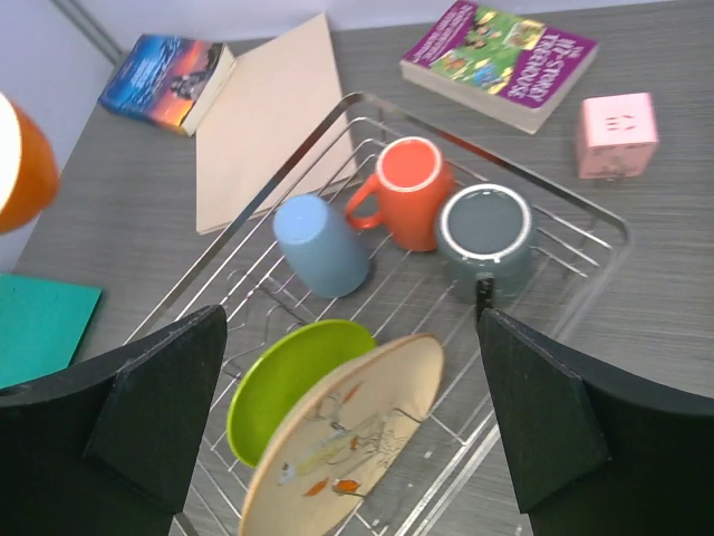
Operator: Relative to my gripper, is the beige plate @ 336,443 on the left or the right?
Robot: Confirmed: left.
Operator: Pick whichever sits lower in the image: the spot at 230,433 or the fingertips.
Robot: The spot at 230,433 is lower in the image.
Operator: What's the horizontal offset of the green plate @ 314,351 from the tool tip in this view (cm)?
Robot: 3.4 cm to the left, roughly.
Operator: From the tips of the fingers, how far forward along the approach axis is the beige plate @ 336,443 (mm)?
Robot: That'd be 27 mm.
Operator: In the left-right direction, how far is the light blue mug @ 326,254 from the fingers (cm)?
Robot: I'd say 2.7 cm to the left.
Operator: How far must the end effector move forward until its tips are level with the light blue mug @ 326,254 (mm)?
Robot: Still 179 mm.
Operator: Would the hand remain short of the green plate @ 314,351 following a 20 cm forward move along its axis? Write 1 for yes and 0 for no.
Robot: 0
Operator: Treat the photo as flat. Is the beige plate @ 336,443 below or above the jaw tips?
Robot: The beige plate @ 336,443 appears below the jaw tips in the photo.
